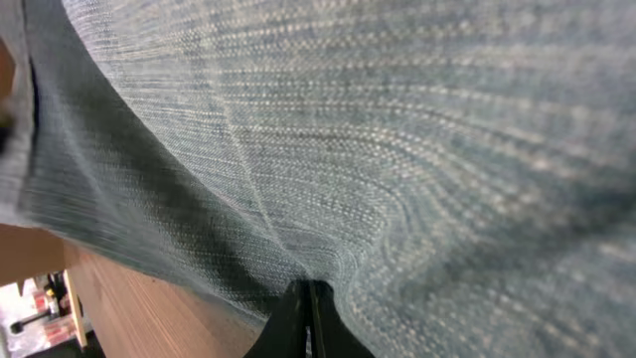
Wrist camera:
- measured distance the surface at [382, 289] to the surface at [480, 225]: 1.2 inches
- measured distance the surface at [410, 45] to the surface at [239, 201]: 2.8 inches
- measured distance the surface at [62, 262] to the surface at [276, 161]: 31.7 inches
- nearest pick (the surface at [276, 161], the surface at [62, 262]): the surface at [276, 161]
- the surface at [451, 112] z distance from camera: 2.5 inches
